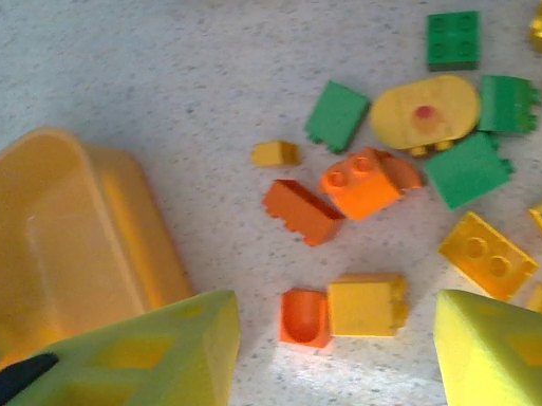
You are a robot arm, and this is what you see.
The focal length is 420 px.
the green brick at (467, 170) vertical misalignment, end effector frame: 3.8 centimetres down
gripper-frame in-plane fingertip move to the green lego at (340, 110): 0.5 centimetres right, then 2.2 centimetres down
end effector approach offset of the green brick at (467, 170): 13.7 centimetres
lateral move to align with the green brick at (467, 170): 7.6 centimetres right
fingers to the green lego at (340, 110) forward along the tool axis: 19.3 centimetres
